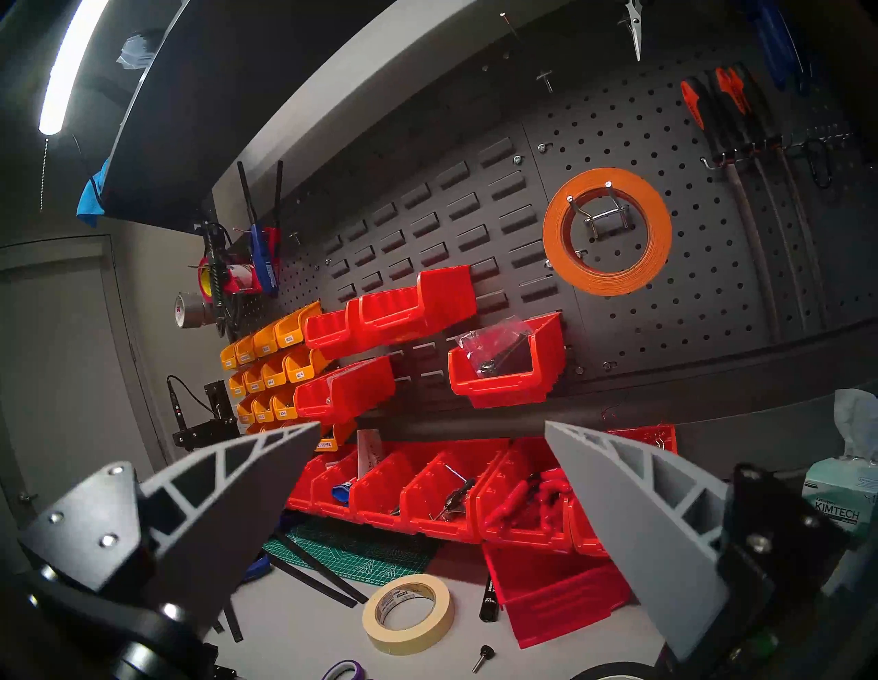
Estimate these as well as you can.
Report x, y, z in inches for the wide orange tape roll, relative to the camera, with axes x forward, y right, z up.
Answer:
11.2, 5.6, 5.4
